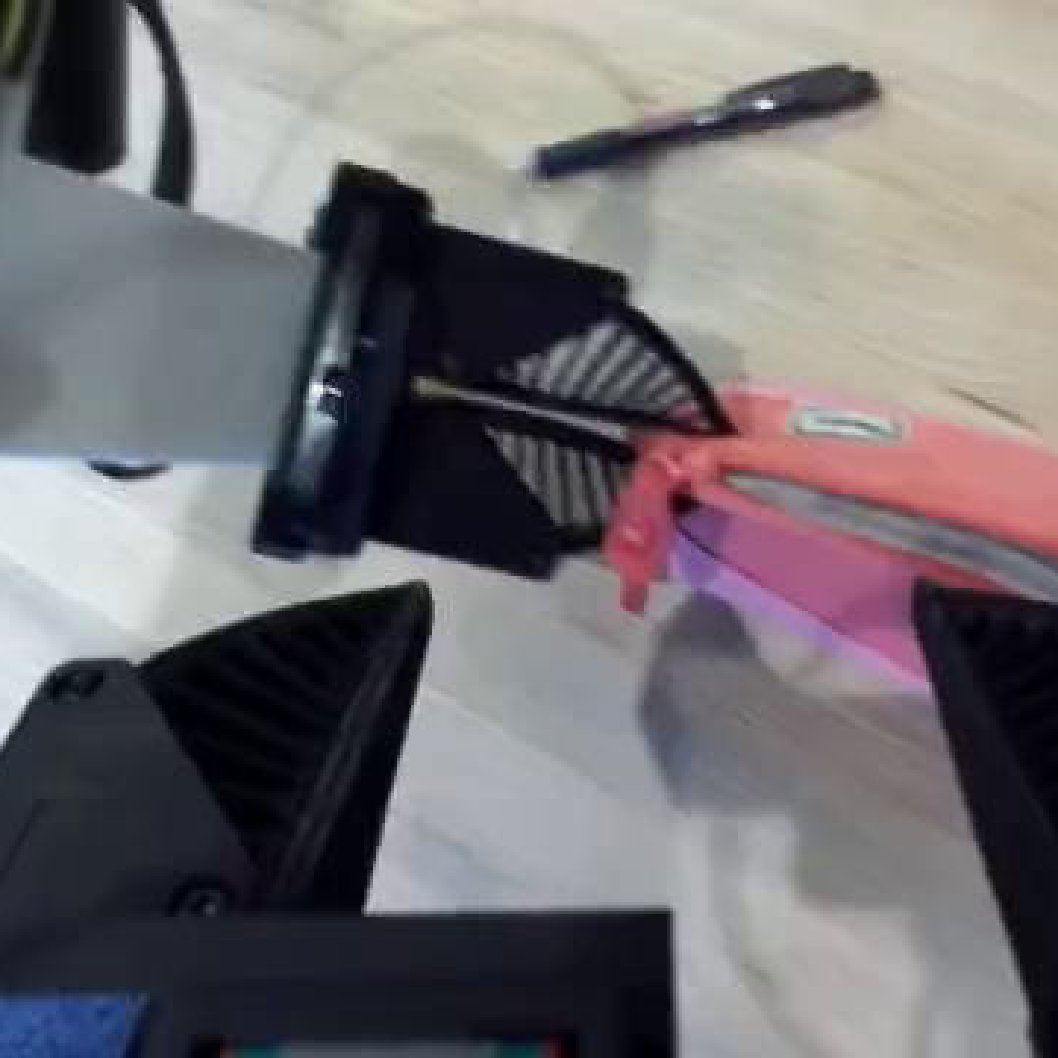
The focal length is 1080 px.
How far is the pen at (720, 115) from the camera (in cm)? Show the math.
Real size ≈ 12.8 cm
Edge pixels: (532, 163), (874, 77)
Size in the image = √((874 − 532)² + (163 − 77)²) = 353 px
Depth = focal length × real size ÷ size in the image = 1080 × 12.8 ÷ 353 = 39.2 cm
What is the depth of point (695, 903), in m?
0.38
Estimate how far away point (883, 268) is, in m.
0.38
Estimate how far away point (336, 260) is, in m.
0.26
